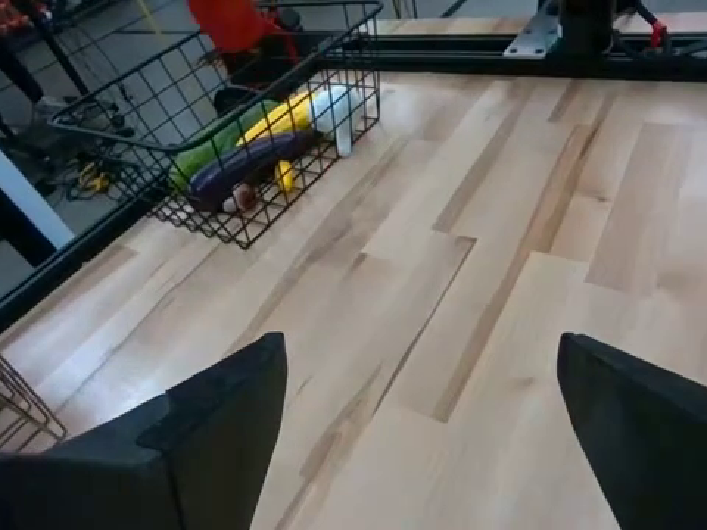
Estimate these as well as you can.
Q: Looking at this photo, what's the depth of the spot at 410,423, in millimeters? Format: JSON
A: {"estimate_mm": 285}
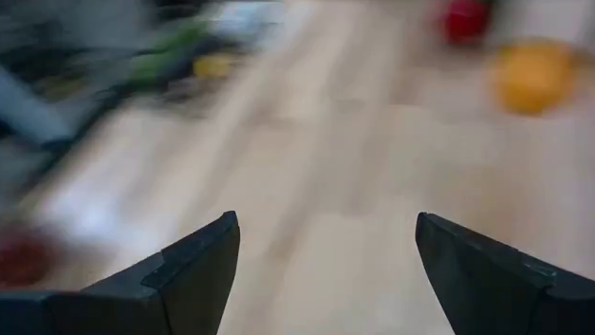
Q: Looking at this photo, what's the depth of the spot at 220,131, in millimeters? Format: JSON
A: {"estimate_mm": 404}
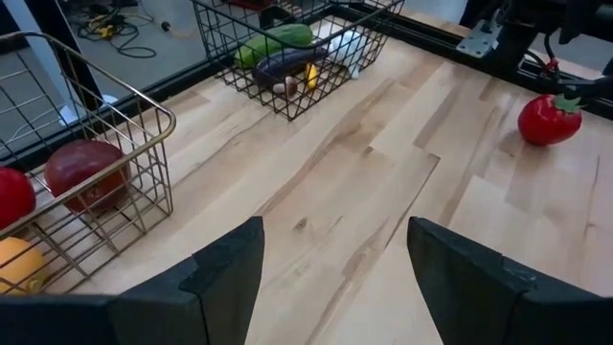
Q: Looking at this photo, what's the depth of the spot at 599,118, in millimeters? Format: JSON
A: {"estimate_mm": 506}
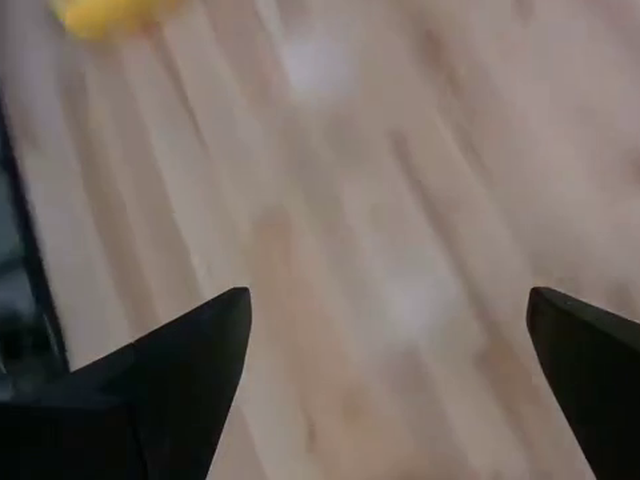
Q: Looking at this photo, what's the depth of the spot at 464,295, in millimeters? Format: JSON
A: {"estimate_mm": 270}
